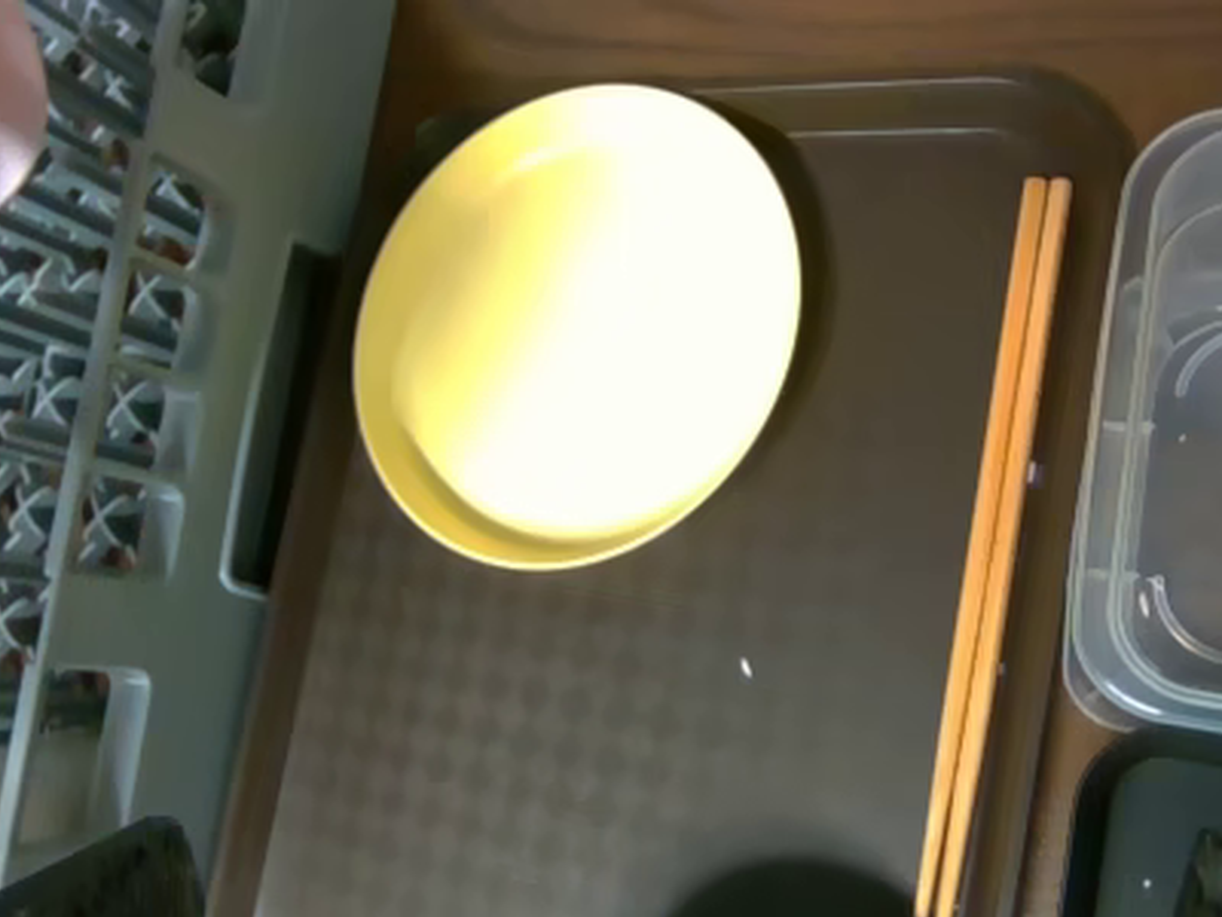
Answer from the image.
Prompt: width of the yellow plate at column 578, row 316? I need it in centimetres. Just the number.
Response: 18.5

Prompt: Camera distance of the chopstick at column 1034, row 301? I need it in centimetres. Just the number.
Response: 31.7

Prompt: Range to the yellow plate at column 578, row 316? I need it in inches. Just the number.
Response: 15.1

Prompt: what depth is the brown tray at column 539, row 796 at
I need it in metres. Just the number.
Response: 0.362

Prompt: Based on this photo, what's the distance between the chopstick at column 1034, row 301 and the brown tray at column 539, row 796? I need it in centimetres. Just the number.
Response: 24.1

